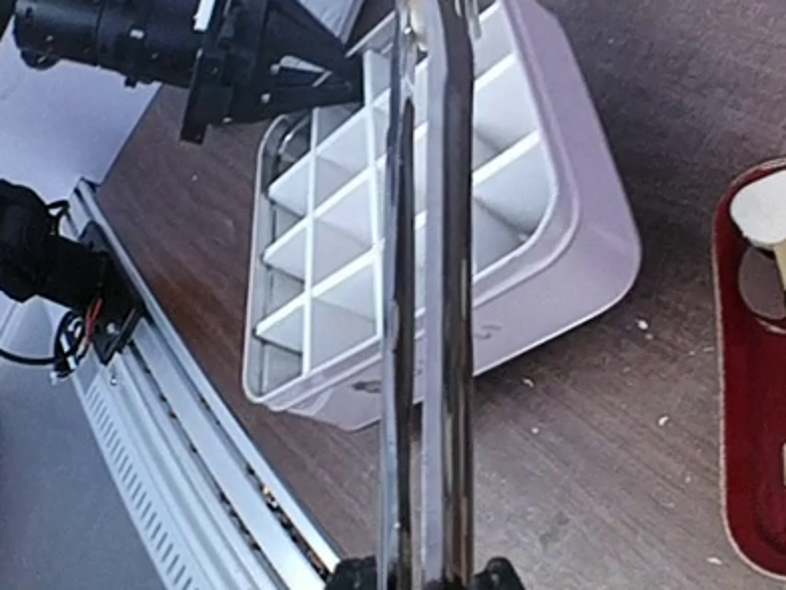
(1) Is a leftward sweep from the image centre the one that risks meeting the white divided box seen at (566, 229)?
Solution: no
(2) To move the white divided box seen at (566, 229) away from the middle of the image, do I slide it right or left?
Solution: right
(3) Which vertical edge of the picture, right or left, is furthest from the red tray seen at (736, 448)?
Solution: left
